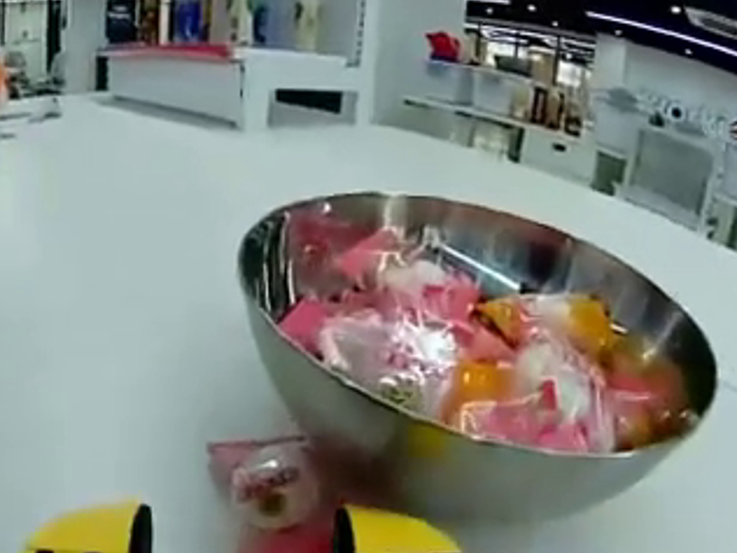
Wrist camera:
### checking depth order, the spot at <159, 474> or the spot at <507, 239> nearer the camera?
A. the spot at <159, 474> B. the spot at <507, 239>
A

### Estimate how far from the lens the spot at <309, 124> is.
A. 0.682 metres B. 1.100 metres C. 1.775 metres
B

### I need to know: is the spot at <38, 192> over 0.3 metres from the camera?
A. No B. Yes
B

